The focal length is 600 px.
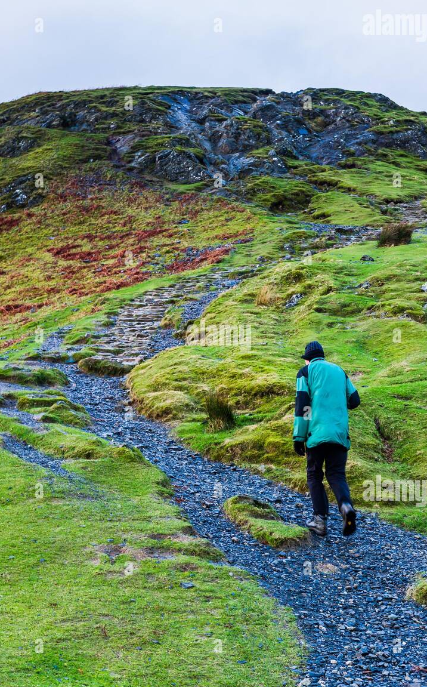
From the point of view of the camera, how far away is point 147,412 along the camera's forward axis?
28.5 m

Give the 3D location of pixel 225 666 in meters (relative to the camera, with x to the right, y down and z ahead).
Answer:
(0.18, 5.10, 9.33)

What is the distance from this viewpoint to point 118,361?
125ft

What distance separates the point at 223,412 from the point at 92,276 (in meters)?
46.6

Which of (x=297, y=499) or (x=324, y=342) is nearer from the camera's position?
(x=297, y=499)

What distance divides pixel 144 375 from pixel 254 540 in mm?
19118

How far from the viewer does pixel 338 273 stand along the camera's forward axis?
1826 inches

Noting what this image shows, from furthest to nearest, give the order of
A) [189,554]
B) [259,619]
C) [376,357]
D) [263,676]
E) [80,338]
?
[80,338] → [376,357] → [189,554] → [259,619] → [263,676]

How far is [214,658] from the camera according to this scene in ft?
31.2

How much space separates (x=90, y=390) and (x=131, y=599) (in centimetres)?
2228

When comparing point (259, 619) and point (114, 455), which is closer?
point (259, 619)

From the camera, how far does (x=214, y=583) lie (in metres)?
12.2

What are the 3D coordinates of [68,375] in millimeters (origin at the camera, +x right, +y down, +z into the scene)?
(-8585, 1882, 35696)

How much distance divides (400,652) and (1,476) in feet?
38.9

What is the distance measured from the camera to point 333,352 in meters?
30.6

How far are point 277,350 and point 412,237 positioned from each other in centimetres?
3455

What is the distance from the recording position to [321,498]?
15099 mm

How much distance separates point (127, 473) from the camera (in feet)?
61.3

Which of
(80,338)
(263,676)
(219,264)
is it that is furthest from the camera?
(219,264)

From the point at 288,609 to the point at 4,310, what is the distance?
5352 centimetres

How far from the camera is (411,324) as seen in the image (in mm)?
32580

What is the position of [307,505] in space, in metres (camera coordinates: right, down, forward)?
(2.82, 4.87, 17.85)
